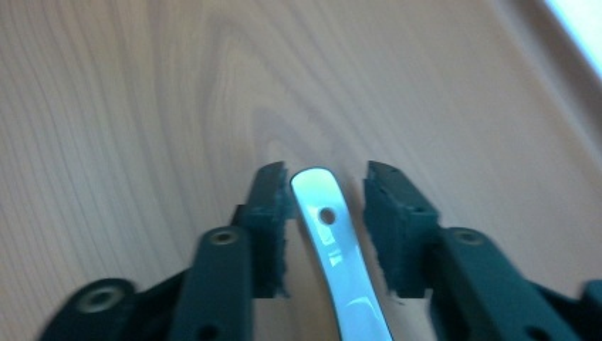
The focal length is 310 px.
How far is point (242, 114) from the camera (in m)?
0.130
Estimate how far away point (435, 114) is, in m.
0.129
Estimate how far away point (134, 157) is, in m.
0.128
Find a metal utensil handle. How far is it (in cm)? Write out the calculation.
Location: (330, 228)
Opposite edges: (321, 264), (360, 251)
Apparent size = sqrt((360 - 321)^2 + (264 - 251)^2) = 41 px
Physical size: about 1.6 cm
Distance = focal length * physical size / apparent size = 310 * 1.6 / 41 = 12.1 cm
